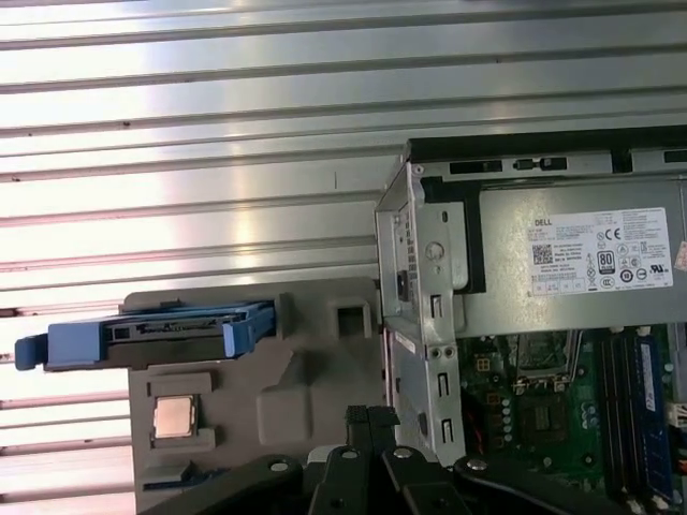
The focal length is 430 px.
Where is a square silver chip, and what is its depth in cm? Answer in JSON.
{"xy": [175, 412], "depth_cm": 35.5}
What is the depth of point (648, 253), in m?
0.224
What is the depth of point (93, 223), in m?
0.378
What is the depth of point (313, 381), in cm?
36.9
